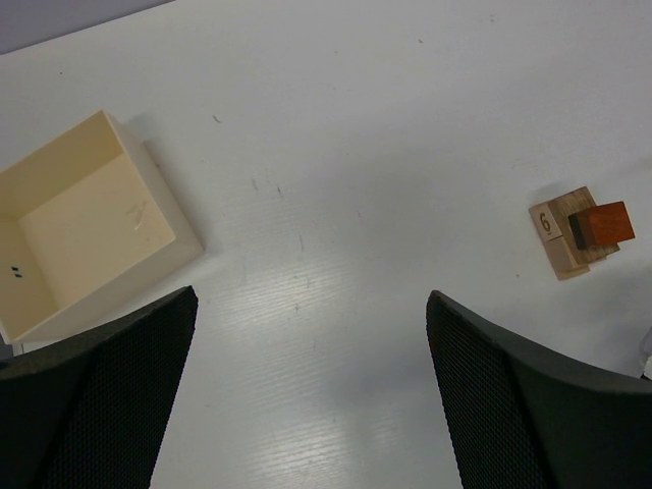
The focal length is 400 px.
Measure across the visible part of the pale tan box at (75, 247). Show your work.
True size: about 16.2 cm
Endpoints: (22, 160), (113, 307)
Size in the image = sqrt((113 - 22)^2 + (307 - 160)^2) = 173 px
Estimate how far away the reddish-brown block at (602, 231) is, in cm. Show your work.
True size: about 3.0 cm
Endpoints: (595, 207), (607, 245)
Size in the image = sqrt((607 - 595)^2 + (245 - 207)^2) = 40 px
Depth = focal length * true size / size in the image = 400 * 3.0 / 40 = 30.0 cm
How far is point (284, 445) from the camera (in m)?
0.37
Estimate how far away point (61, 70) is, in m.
0.46
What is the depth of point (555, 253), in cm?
36.3
